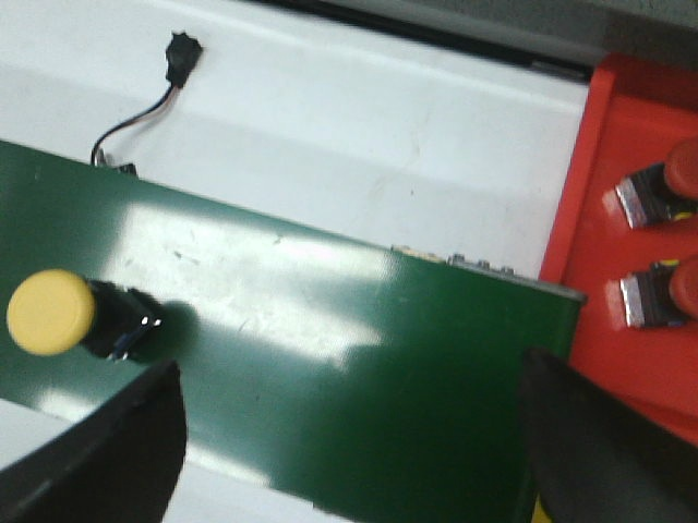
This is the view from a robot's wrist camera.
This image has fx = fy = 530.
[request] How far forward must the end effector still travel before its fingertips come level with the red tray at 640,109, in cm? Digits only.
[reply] 29.5
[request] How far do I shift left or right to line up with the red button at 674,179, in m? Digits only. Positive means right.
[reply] 0.183
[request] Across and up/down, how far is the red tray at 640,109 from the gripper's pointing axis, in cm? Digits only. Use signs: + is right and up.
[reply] [21.0, 3.0]
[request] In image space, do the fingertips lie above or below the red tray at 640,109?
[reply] below
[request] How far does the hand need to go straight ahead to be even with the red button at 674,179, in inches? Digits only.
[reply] 7.8
